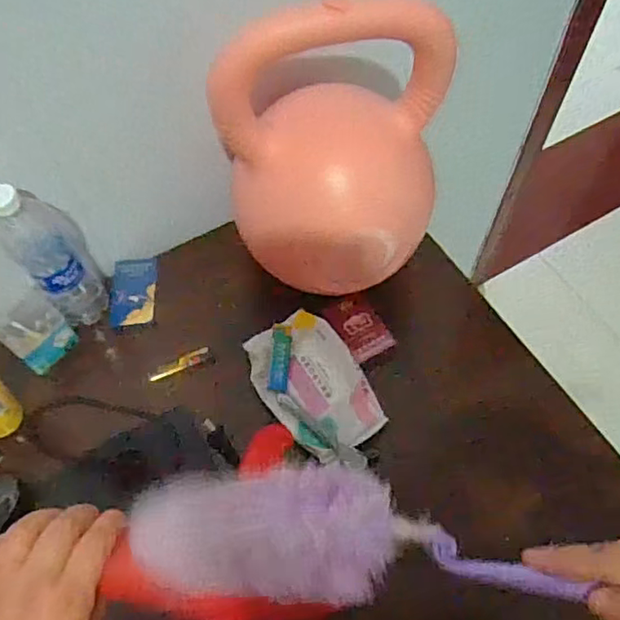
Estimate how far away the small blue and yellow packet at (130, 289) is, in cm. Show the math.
Opposite edges: (135, 259), (131, 326)
True size ≈ 8.7 cm
Size in the image = √((135 - 131)² + (326 - 259)²) = 67 px
Focal length ≈ 600 px
Distance from the camera = focal length × true size / size in the image = 600 × 8.7 / 67 = 77.9 cm
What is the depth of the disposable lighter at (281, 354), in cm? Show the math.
Opposite edges: (283, 324), (277, 393)
True size ≈ 8.2 cm
Size in the image = √((283 - 277)² + (393 - 324)²) = 69 px
Distance from the camera = focal length × true size / size in the image = 600 × 8.2 / 69 = 71.3 cm
